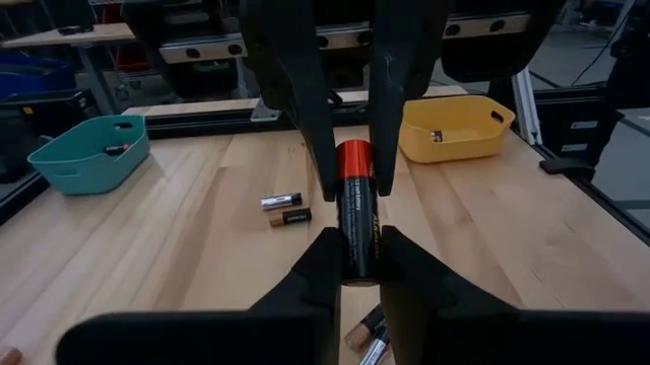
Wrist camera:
Prompt: Please estimate the real-world length of the red-capped battery, taking its longest visible dimension. Give it in inches. A rough figure will do. Digits only.
Response: 2

Prompt: The teal bin located at (82, 171) to the red-capped battery located at (355, 175), how far in inches? A rough figure will do. Digits only.
Response: 18

Prompt: Estimate depth: the teal bin. Give it in inches. A rough figure will do. Digits only.
Response: 17

Prompt: Could you tell me whether the red-capped battery would fit into a gap 0.9 inches wide?
Response: yes

Prompt: distance camera the red-capped battery
Give it in inches. A rough figure will do. Digits only.
Response: 4

